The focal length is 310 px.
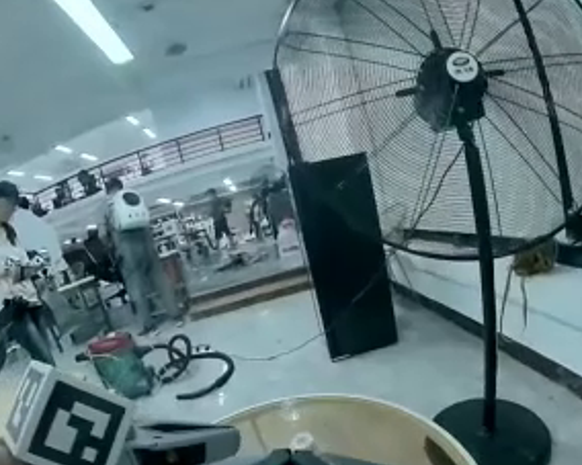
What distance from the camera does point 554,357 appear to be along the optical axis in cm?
93.7

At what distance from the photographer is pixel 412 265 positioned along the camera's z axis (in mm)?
2123

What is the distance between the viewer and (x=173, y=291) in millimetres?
3269

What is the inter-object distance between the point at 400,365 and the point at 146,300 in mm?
2644

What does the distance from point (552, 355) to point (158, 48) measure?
412.7 centimetres

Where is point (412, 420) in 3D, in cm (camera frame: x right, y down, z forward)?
(22.5, 33.2, 46.5)

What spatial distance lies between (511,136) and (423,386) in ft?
3.596

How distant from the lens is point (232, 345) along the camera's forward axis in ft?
7.524

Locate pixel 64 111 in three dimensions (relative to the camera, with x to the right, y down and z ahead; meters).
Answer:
(-2.912, -1.714, 3.576)

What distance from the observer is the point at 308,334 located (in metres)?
2.120

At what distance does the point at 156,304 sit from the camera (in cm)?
316.2

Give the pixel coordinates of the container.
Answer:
(300, 445)

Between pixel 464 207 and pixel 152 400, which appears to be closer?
pixel 464 207

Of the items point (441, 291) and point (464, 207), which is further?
point (441, 291)

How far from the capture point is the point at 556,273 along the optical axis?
3.523ft

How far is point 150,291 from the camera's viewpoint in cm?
308.7

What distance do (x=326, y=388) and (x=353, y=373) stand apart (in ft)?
0.553

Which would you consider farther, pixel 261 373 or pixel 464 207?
pixel 261 373
